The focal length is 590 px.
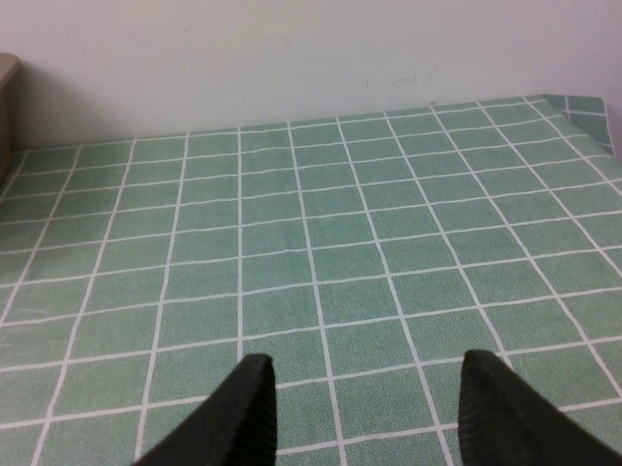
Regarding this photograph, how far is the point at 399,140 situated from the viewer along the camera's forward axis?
0.534 metres

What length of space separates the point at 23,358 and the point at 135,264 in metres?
0.093

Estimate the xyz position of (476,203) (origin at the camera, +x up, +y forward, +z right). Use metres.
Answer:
(0.022, 0.440, 0.126)

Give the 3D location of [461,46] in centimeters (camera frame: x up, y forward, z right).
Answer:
(17.9, 56.2, 14.5)

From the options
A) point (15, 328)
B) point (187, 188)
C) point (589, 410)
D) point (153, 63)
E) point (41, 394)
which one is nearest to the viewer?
point (589, 410)

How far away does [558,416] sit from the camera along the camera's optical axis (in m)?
0.086

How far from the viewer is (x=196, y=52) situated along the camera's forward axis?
539 mm

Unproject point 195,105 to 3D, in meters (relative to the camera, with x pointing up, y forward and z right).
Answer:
(0.121, 0.566, -0.108)

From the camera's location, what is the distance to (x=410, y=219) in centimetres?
42.9

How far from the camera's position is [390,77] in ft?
1.876

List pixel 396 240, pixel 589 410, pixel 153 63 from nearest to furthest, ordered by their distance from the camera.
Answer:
pixel 589 410 < pixel 396 240 < pixel 153 63

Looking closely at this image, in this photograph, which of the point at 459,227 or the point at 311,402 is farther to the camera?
the point at 459,227

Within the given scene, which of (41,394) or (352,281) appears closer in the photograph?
(41,394)

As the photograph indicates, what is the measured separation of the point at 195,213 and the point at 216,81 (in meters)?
0.161

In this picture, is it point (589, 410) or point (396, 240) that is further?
point (396, 240)

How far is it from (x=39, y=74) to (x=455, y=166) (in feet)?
1.216

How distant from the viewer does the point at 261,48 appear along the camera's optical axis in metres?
0.542

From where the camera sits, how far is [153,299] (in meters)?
0.376

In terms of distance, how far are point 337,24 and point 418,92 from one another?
0.352ft

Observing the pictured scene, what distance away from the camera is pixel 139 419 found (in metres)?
0.299

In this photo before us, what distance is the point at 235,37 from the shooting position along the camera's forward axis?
53.4cm

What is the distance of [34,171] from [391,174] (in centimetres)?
31.1

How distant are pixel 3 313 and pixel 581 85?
0.559 metres
